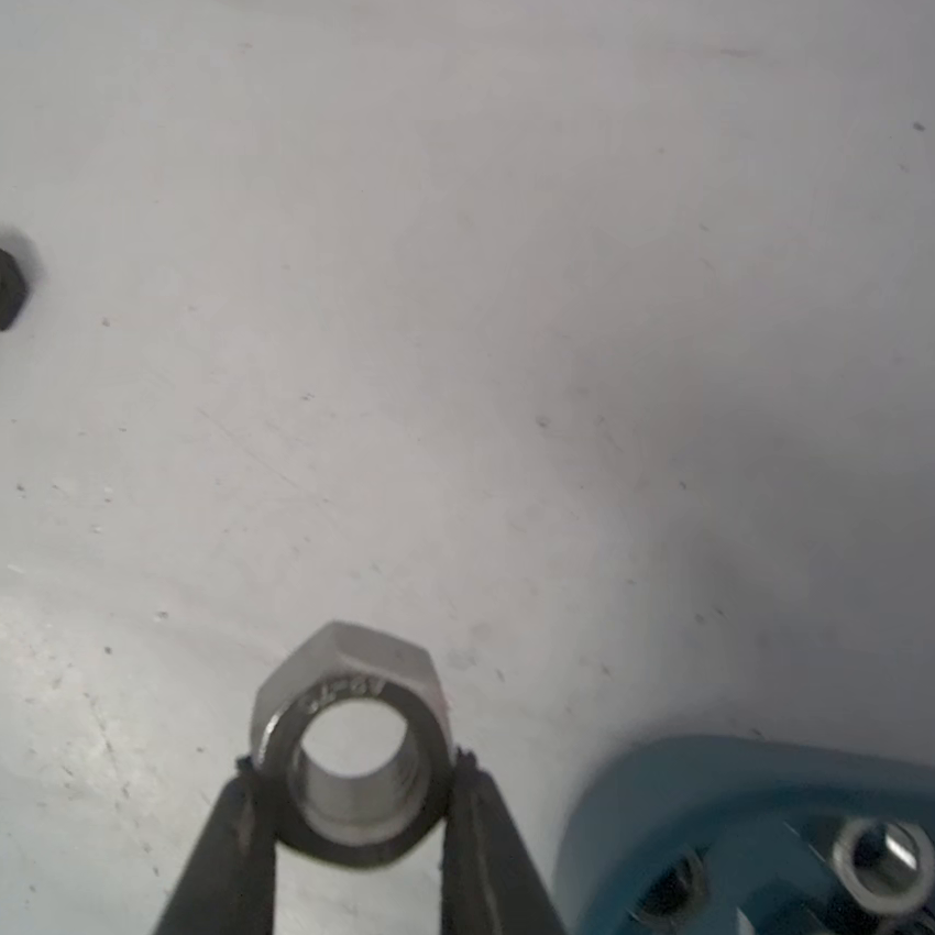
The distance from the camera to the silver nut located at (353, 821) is 9.2 cm.
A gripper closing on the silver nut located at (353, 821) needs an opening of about 2.4 cm.
